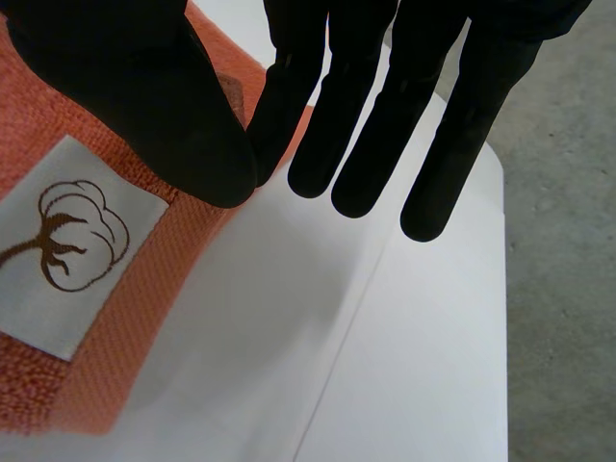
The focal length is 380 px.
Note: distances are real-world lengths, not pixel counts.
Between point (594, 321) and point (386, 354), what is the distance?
25.22 inches

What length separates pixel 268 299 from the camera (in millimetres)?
189

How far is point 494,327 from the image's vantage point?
0.290m

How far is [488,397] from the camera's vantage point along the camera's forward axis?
24.7cm

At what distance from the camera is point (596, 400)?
741 millimetres

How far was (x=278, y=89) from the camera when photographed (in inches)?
5.12

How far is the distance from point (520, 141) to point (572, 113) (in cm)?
7.0

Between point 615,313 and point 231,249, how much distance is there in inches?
28.40

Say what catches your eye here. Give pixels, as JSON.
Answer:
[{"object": "white label", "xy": [68, 241]}, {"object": "cloth", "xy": [115, 318]}]

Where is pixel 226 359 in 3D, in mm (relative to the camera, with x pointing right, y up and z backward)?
(-34, -57, -164)

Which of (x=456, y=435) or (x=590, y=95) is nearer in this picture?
(x=456, y=435)

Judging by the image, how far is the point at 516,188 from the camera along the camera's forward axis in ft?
1.924

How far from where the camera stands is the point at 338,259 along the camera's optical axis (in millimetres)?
233

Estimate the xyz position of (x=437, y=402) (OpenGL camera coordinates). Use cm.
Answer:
(7.8, -10.2, -22.0)

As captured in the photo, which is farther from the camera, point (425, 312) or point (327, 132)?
point (425, 312)

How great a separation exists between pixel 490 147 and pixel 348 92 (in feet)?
1.653

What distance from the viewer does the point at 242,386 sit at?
0.533 ft

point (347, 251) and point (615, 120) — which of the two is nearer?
point (347, 251)
